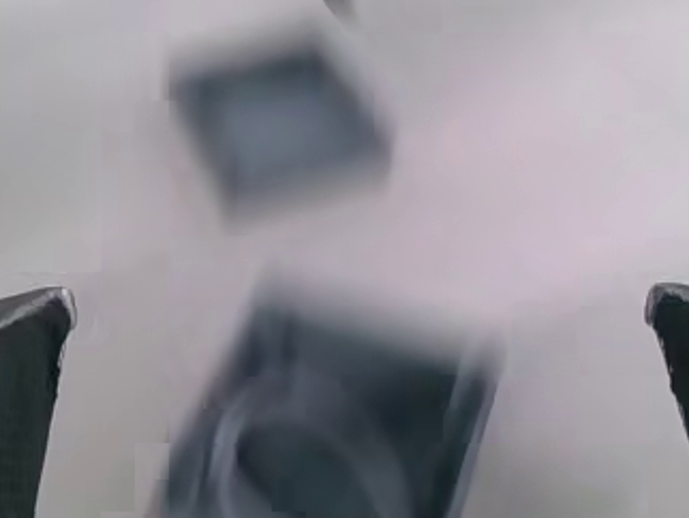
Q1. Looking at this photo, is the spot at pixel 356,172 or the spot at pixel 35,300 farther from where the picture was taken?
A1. the spot at pixel 356,172

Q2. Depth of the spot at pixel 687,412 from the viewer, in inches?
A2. 3.9 inches

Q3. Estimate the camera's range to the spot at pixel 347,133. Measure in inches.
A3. 10.9 inches

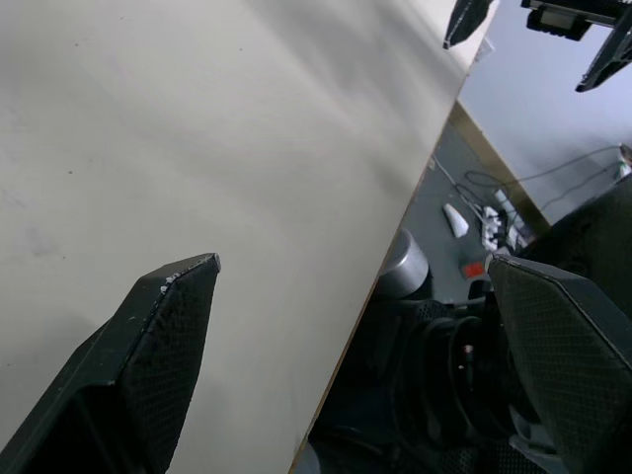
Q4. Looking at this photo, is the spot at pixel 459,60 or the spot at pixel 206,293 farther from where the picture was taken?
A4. the spot at pixel 459,60

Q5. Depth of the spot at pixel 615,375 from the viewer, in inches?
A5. 2.3 inches

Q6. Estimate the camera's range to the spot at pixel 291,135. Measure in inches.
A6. 7.6 inches

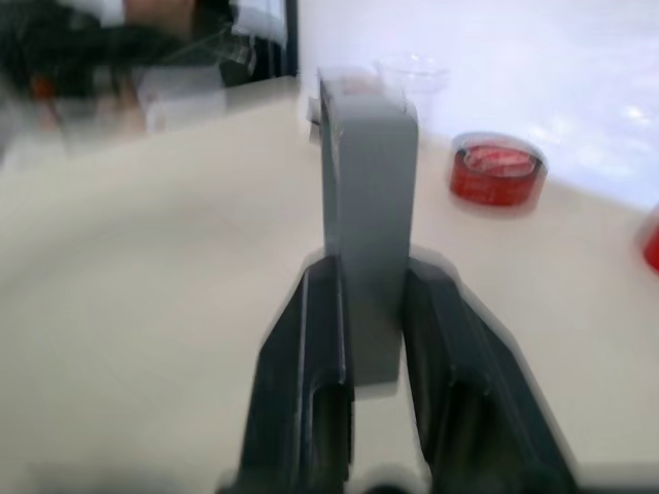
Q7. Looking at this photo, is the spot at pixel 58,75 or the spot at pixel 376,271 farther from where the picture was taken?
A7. the spot at pixel 58,75

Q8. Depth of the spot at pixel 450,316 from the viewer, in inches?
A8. 2.7 inches

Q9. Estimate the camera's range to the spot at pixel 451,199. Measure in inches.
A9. 18.8 inches

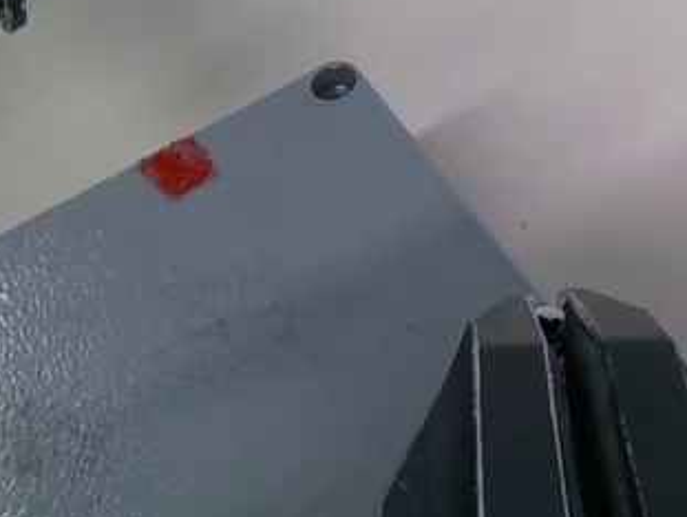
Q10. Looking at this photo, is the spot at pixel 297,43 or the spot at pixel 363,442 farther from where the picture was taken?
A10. the spot at pixel 297,43

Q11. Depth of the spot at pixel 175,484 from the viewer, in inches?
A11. 4.5 inches

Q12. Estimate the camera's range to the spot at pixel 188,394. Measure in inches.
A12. 4.8 inches

